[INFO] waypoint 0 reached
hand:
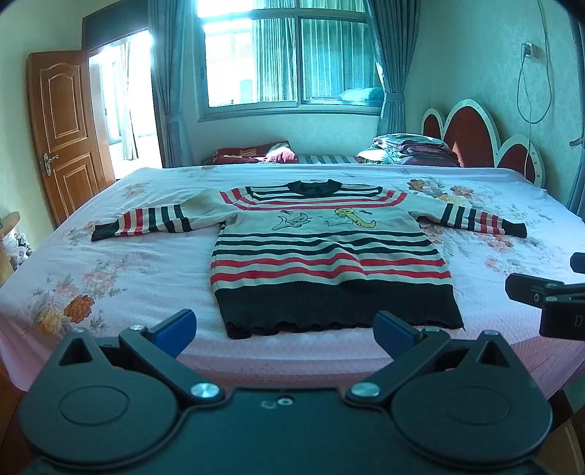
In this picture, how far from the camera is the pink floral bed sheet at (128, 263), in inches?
The depth of the pink floral bed sheet at (128, 263) is 19 inches.
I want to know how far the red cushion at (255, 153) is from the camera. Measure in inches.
From the lens, the red cushion at (255, 153) is about 82 inches away.
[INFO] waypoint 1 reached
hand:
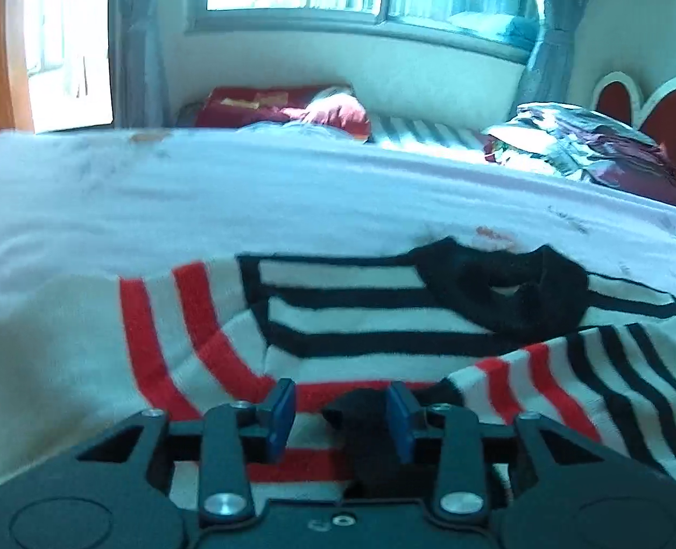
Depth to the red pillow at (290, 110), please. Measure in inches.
Measured from the camera, the red pillow at (290, 110) is 56 inches away.
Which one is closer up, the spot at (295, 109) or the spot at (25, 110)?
In this photo, of the spot at (295, 109) and the spot at (25, 110), the one closer to the camera is the spot at (295, 109).
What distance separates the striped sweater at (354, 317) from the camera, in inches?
The camera sees the striped sweater at (354, 317) at a depth of 10 inches.
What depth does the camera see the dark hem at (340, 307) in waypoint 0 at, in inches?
The dark hem at (340, 307) in waypoint 0 sits 15 inches from the camera.
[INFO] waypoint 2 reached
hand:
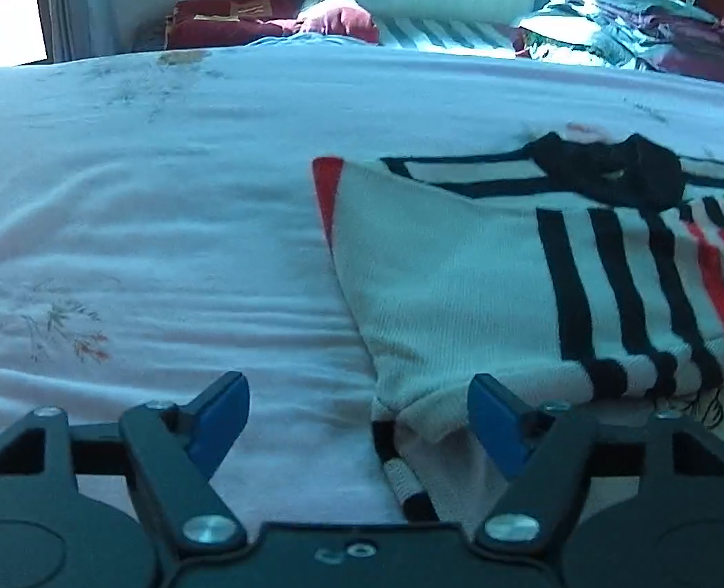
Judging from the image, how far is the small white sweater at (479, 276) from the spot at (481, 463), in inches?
A straight line from the small white sweater at (479, 276) to the spot at (481, 463) would be 4 inches long.
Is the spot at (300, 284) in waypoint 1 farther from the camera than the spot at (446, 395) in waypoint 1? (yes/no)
yes
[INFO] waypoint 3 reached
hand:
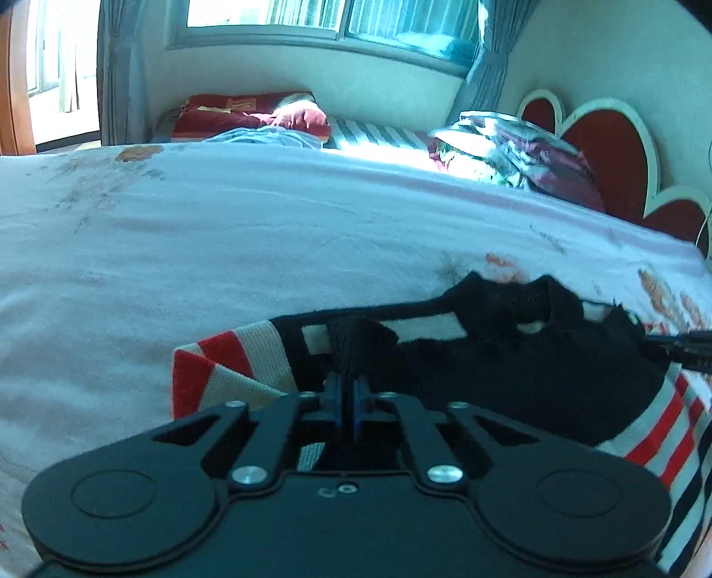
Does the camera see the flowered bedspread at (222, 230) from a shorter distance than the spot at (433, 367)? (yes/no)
no
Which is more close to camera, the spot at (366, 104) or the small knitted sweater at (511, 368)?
Between the spot at (366, 104) and the small knitted sweater at (511, 368), the one closer to the camera is the small knitted sweater at (511, 368).
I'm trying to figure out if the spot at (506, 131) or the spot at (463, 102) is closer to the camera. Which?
In the depth comparison of the spot at (506, 131) and the spot at (463, 102), the closer one is the spot at (506, 131).
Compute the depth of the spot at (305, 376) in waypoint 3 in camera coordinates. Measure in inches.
From the lens, the spot at (305, 376) in waypoint 3 is about 7 inches away.
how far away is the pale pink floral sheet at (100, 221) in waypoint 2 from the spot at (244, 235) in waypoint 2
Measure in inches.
The segment joining the spot at (244, 235) in waypoint 2 and the pale pink floral sheet at (100, 221) in waypoint 2 has a length of 4 inches.
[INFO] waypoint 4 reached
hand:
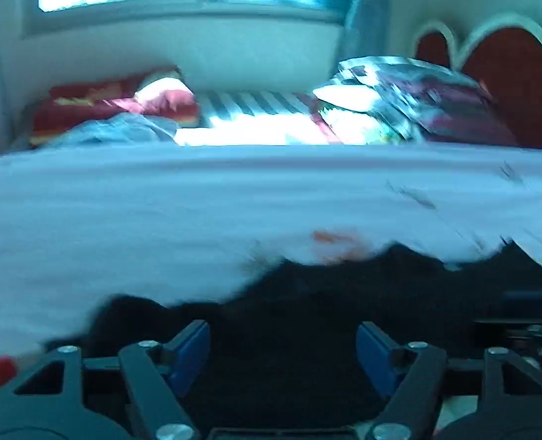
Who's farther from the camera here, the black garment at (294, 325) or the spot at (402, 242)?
From the camera's viewpoint, the farther of the black garment at (294, 325) and the spot at (402, 242) is the spot at (402, 242).
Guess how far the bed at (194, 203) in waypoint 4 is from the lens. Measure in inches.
Along the camera's viewing axis, the bed at (194, 203) in waypoint 4 is 13 inches out.
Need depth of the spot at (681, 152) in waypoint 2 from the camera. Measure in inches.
The camera is separated from the spot at (681, 152) in waypoint 2 by 17 inches.
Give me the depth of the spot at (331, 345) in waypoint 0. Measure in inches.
The camera is separated from the spot at (331, 345) in waypoint 0 by 13 inches.
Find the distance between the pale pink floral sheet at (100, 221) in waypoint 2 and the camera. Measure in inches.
The pale pink floral sheet at (100, 221) in waypoint 2 sits 12 inches from the camera.
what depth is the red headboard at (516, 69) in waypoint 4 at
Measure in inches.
The photo places the red headboard at (516, 69) in waypoint 4 at a depth of 48 inches.
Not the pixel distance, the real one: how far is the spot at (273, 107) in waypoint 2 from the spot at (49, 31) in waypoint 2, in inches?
The spot at (273, 107) in waypoint 2 and the spot at (49, 31) in waypoint 2 sit about 67 inches from each other.
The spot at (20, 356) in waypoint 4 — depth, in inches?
The distance from the camera to the spot at (20, 356) in waypoint 4 is 7 inches.
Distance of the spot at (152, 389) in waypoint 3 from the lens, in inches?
Along the camera's viewing axis, the spot at (152, 389) in waypoint 3 is 6 inches out.
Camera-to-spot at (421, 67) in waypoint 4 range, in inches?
The spot at (421, 67) in waypoint 4 sits 45 inches from the camera.
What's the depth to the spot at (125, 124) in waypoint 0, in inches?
From where the picture was taken, the spot at (125, 124) in waypoint 0 is about 135 inches away.
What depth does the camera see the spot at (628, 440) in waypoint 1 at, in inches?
The spot at (628, 440) in waypoint 1 has a depth from the camera of 7 inches.
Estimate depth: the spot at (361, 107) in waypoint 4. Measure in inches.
The distance between the lens and the spot at (361, 107) in waypoint 4 is 47 inches.
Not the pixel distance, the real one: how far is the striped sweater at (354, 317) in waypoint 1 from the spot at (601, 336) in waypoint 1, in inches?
Measured in 3D, the distance from the striped sweater at (354, 317) in waypoint 1 to the spot at (601, 336) in waypoint 1 is 7 inches.
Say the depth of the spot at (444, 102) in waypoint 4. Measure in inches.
The camera sees the spot at (444, 102) in waypoint 4 at a depth of 39 inches.
